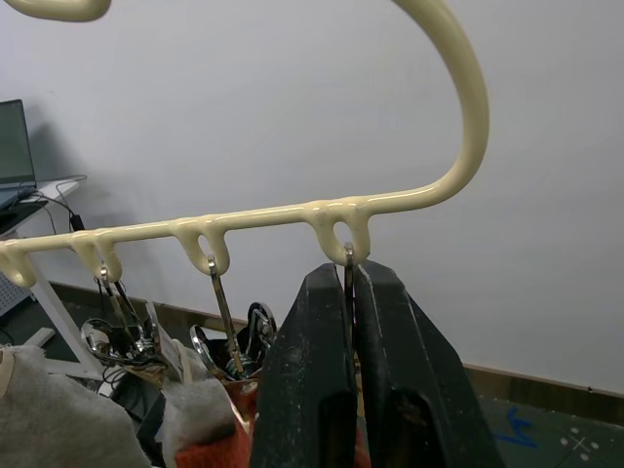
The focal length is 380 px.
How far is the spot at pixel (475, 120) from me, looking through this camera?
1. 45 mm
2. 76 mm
2.
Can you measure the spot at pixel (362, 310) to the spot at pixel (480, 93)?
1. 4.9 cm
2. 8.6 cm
1.
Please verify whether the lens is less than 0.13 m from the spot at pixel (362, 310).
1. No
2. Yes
2.
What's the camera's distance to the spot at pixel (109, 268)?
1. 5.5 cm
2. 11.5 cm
2.
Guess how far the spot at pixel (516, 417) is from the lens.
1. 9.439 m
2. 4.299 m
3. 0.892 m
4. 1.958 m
3.
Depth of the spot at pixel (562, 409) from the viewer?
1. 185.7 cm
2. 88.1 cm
2.
